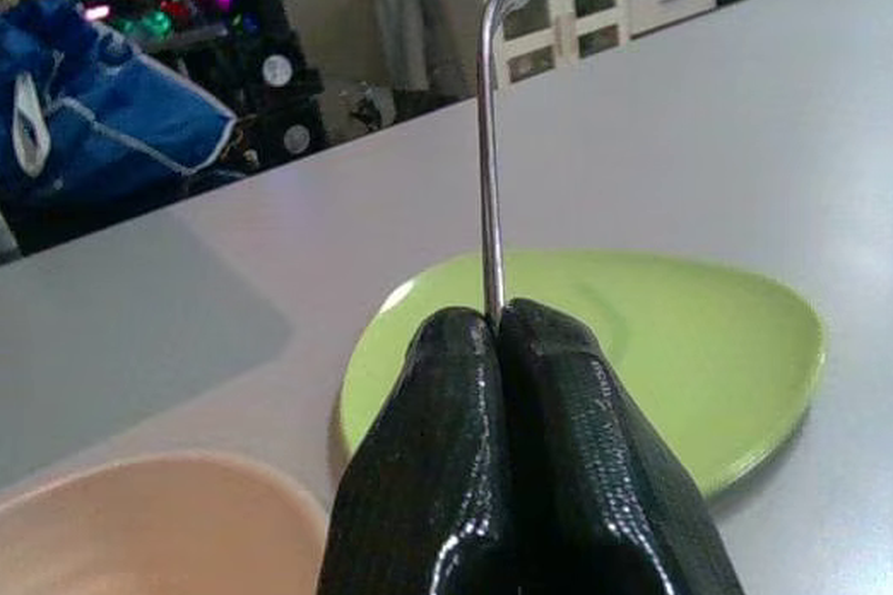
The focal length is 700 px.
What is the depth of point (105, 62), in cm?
79.3
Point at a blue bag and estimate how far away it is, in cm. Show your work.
Location: (79, 122)
Edges: (94, 24), (94, 206)
Size in pixels = 206 - 24 = 182 px
True size ≈ 20.9 cm
Distance = focal length * true size / size in pixels = 700 * 20.9 / 182 = 80.4 cm
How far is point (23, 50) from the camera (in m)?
0.731
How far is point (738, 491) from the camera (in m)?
0.262
